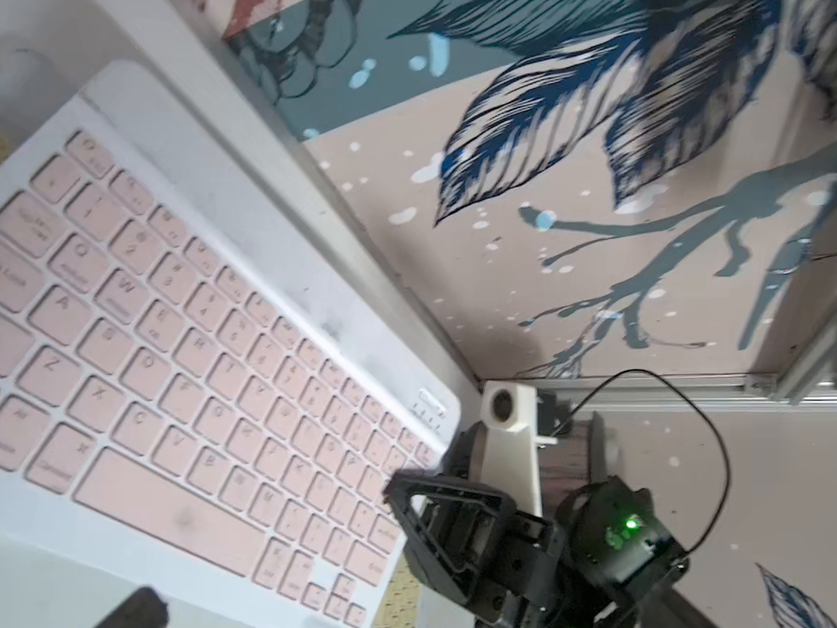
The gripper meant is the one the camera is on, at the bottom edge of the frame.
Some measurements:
the pink-keyed keyboard seen at [85, 352] left/right of gripper: left
fingertip plane to the pink-keyed keyboard seen at [85, 352]: 9cm
